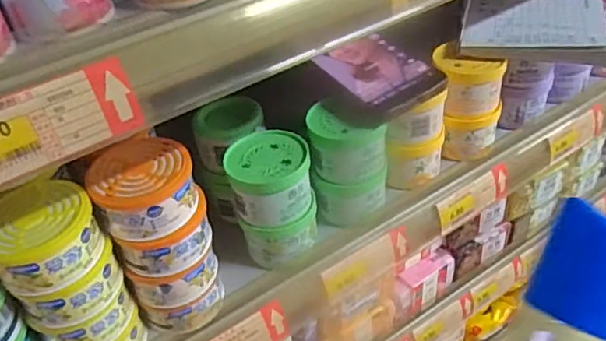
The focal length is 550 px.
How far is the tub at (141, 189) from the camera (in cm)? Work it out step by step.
Opposite edges: (84, 187), (198, 187)
Real span ≈ 7.8 cm
Apparent span = 198 − 84 = 114 px
Distance = focal length × real span ÷ apparent span = 550 × 7.8 ÷ 114 = 37.6 cm
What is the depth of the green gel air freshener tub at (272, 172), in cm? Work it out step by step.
Opposite edges: (267, 130), (267, 227)
Real span ≈ 7.9 cm
Apparent span = 227 − 130 = 97 px
Distance = focal length × real span ÷ apparent span = 550 × 7.9 ÷ 97 = 44.8 cm
